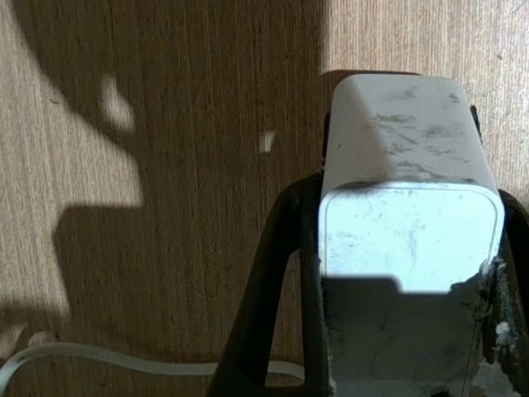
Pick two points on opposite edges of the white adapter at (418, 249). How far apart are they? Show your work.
Actual span ≈ 2.9 cm
Endpoints: (318, 246), (496, 252)
Apparent span = sqrt((496 - 318)^2 + (252 - 246)^2) = 178 px
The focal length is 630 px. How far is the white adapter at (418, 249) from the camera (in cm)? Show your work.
Depth = focal length * actual span / apparent span = 630 * 2.9 / 178 = 10.3 cm
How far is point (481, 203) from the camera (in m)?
0.097
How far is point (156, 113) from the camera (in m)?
0.165
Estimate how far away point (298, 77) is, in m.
0.160
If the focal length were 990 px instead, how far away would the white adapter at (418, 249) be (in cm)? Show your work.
Depth = focal length * actual span / apparent span = 990 * 2.9 / 178 = 16.1 cm
